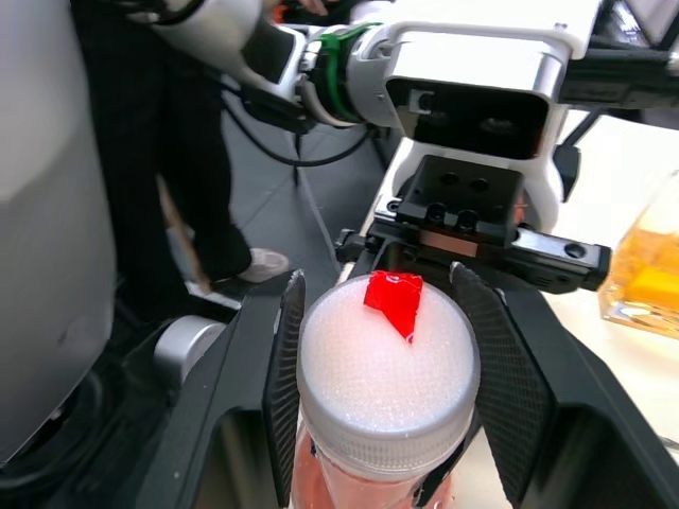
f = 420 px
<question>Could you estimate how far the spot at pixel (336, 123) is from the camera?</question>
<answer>0.313 m</answer>
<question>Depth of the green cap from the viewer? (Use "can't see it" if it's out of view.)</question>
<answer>can't see it</answer>
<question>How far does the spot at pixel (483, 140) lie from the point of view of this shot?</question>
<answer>0.118 m</answer>
